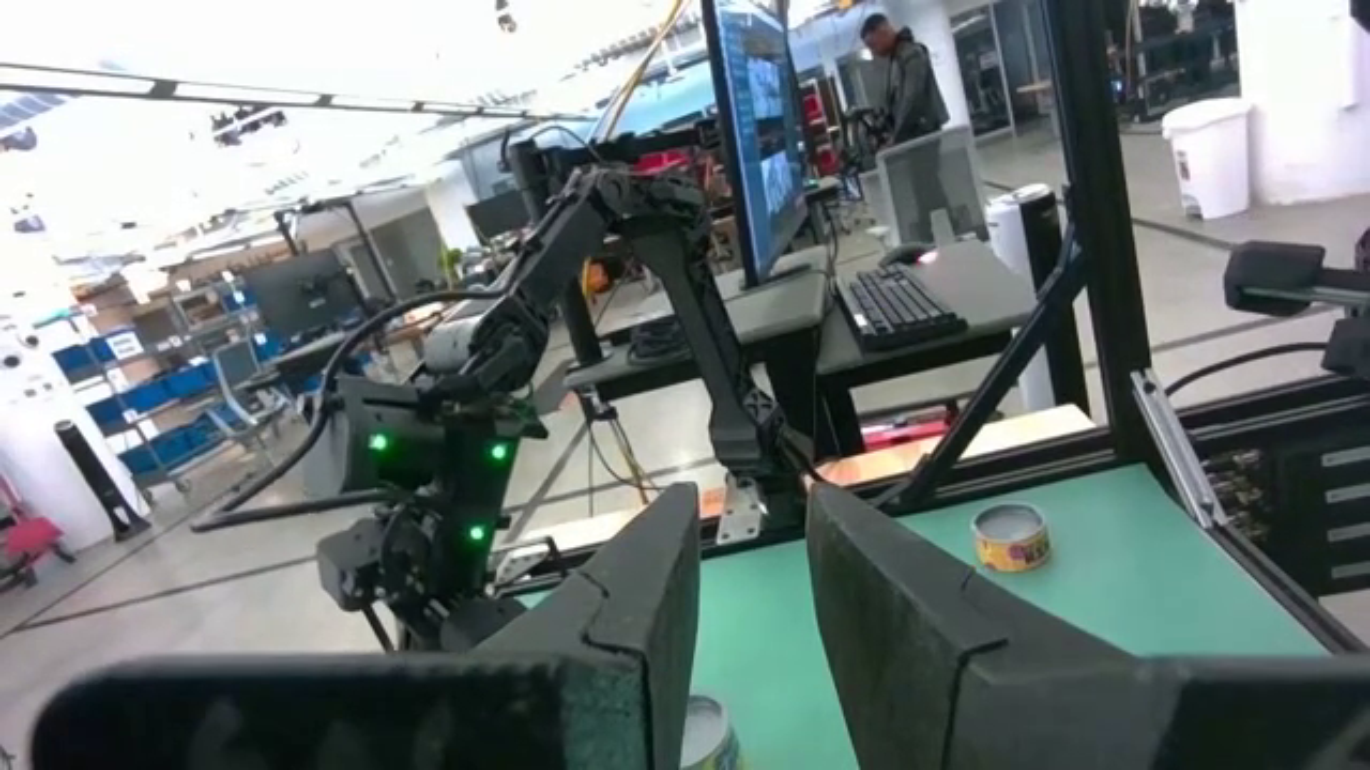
<question>The can seen at (1007, 525) — how wide is it in reality (cm)? Tell me briefly.</question>
<answer>About 6.1 centimetres.</answer>
